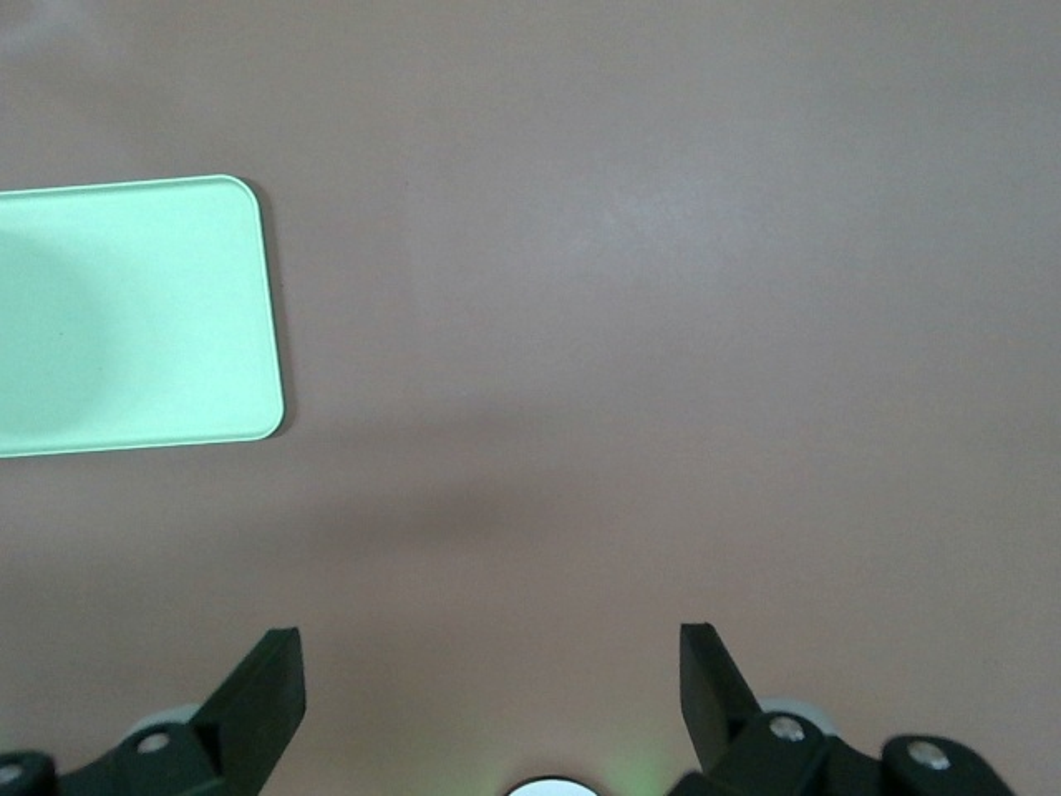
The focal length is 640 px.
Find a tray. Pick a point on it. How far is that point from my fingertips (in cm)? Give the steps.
Where the fingertips would meet: pixel (492, 634), depth ≈ 16.4 cm
Tray: pixel (138, 339), depth ≈ 65.4 cm
Forward = object depth − fingertip depth = 65.4 − 16.4 = 49.0 cm
Right of the fingertips ≈ -39.6 cm
Down from the fingertips ≈ -12.3 cm
Straight-line distance = √(forward² + right² + down²) = √(49.0² + (-39.6)² + (-12.3)²) = 64.2 cm
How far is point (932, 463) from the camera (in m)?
0.663
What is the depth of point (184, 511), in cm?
68.4
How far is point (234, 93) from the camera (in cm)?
62.1
